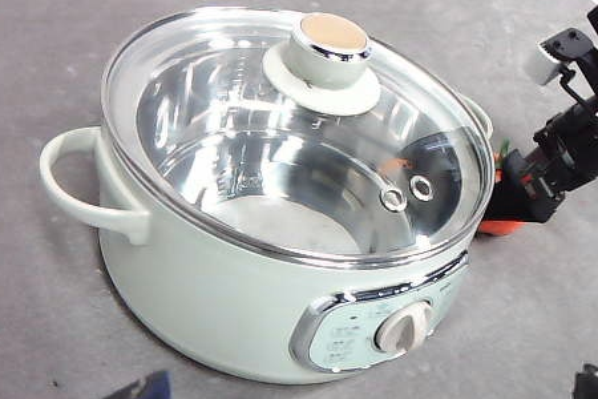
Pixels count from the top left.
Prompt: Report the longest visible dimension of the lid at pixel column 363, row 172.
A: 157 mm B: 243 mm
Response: B

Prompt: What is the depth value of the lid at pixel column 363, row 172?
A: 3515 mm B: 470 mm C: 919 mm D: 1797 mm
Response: B

